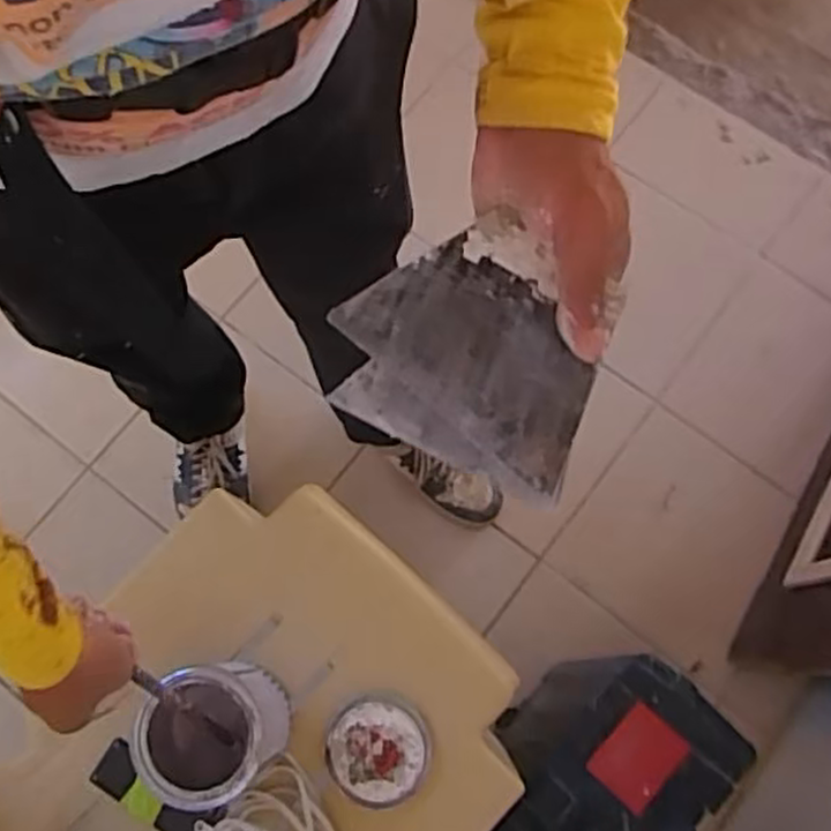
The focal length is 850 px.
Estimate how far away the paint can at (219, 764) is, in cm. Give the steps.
Edge pixels: (130, 736), (290, 736)
True size ≈ 13.4 cm
Size in pixels = 290 - 130 = 160 px
Distance = focal length · true size / size in pixels = 850 · 13.4 / 160 = 71.2 cm
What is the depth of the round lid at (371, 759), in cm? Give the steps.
Edge pixels: (377, 696), (377, 809)
True size ≈ 10.1 cm
Size in pixels = 809 - 696 = 113 px
Distance = focal length · true size / size in pixels = 850 · 10.1 / 113 = 76.0 cm
